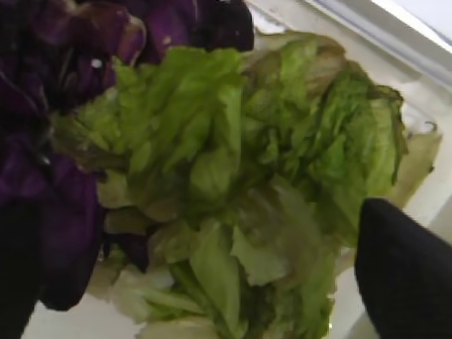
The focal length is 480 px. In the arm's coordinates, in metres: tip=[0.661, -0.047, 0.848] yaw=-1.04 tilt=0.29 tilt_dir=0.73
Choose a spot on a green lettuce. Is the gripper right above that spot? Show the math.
Green lettuce: at (214, 147)
Where the gripper would land: (204, 203)
Offset right in the image ≈ 0.002 m
Offset up in the image ≈ 0.017 m
Image right, in the arm's axes = (cos(yaw), sin(yaw)) = (cos(-1.04), sin(-1.04)) = (0.506, -0.862)
Image up, in the arm's axes = (-sin(yaw), cos(yaw)) = (0.862, 0.506)
Move = offset right · image right + offset up · image up = 0.002 · (0.506, -0.862) + 0.017 · (0.862, 0.506) = (0.016, 0.007) m
New position = tip + move = (0.661, -0.047) + (0.016, 0.007) = (0.677, -0.040) m
Length of the move = √(0.016² + 0.007²) = 0.017 m
Lined up (within 0.02 m)? 0.017 < 0.02, so yes
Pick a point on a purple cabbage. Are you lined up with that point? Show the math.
Purple cabbage: at (10, 29)
Where the gripper would land: (204, 203)
Offset right in the image ≈ -0.064 m
Offset up in the image ≈ 0.051 m
Image right, in the arm's axes = (cos(yaw), sin(yaw)) = (cos(-1.04), sin(-1.04)) = (0.506, -0.862)
Image up, in the arm's axes = (-sin(yaw), cos(yaw)) = (0.862, 0.506)
Move = offset right · image right + offset up · image up = -0.064 · (0.506, -0.862) + 0.051 · (0.862, 0.506) = (0.012, 0.081) m
New position = tip + move = (0.661, -0.047) + (0.012, 0.081) = (0.673, 0.034) m
Length of the move = √(0.012² + 0.081²) = 0.082 m
Lined up (within 0.02 m)? 0.082 ≥ 0.02, so no
